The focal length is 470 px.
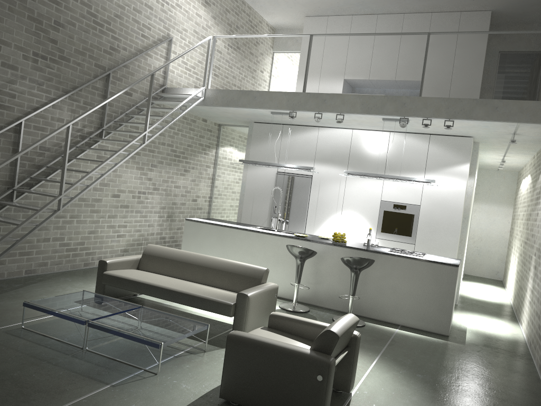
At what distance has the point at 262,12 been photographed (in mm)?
11699

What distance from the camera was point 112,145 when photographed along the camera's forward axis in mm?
7782

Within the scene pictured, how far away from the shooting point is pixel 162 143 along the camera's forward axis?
29.4ft

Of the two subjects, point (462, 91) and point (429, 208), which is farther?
point (462, 91)

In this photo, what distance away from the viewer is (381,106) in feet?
23.4

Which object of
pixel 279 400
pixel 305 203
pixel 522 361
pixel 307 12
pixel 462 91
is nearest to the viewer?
pixel 279 400

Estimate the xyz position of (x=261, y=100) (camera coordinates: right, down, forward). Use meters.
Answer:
(-0.15, -1.74, 7.95)

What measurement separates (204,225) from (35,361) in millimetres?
4200

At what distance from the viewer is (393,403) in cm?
396

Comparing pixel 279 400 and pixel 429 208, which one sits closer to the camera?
pixel 279 400

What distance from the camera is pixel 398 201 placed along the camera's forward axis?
8.46m

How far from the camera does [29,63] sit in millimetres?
6214

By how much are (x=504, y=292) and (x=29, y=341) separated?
33.3ft

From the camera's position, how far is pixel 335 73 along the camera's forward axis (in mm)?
11205

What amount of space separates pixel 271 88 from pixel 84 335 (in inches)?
376

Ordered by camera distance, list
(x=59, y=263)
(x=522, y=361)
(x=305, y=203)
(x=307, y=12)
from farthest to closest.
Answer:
(x=307, y=12) → (x=305, y=203) → (x=59, y=263) → (x=522, y=361)

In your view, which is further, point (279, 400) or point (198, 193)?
point (198, 193)

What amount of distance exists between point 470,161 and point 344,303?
3.62 meters

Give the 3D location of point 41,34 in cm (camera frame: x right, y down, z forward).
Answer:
(-308, -227, 631)

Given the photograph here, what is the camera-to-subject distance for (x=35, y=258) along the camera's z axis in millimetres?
6685

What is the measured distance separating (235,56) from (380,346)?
25.7ft

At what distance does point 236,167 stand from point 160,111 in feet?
7.75

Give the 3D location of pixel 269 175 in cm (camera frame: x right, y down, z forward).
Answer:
(-3, -55, 951)
